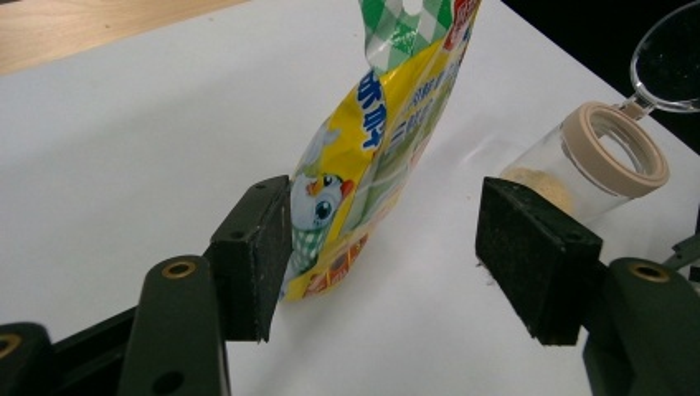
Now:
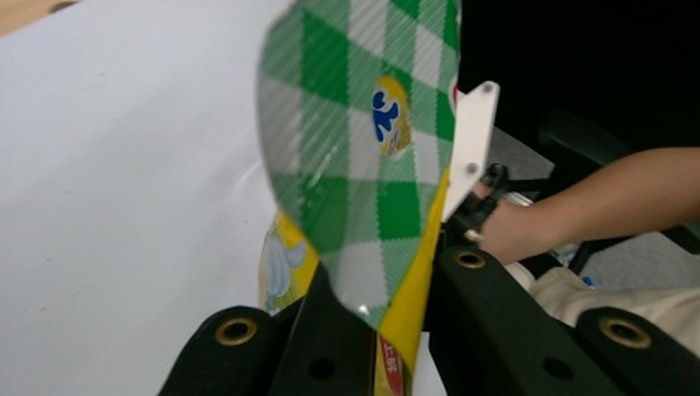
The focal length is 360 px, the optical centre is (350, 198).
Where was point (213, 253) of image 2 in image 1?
[439, 218]
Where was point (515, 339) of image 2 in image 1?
on the gripper
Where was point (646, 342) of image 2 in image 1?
on the gripper
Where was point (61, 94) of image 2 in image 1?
[326, 44]
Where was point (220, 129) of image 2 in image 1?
[447, 108]
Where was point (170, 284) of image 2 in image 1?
[403, 234]
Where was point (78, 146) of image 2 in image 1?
[336, 89]
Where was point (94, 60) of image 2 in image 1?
[351, 23]
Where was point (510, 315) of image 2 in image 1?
on the gripper
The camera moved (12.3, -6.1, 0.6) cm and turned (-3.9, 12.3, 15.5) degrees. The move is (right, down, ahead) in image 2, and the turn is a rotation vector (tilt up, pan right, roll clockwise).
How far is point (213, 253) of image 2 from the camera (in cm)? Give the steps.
In image 1: (439, 218)
Lens distortion: small
With the camera's turn undone = (439, 218) rotated by (3.9, -12.3, -15.5) degrees = (360, 180)
Disparity in x = 360 - 213 = 147 px
Pixels from centre = 360 - 350 = 10 px
Depth = (focal length * move right - pixels from centre * move ahead) / disparity = (360 * 12.3 - 10 * 0.6) / 147 = (4428 - 6) / 147 = 4422 / 147 = 30.1 cm
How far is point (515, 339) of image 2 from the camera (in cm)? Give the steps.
In image 1: it moves with the camera, so can't triangulate
Estimated depth ~ 5.5 cm
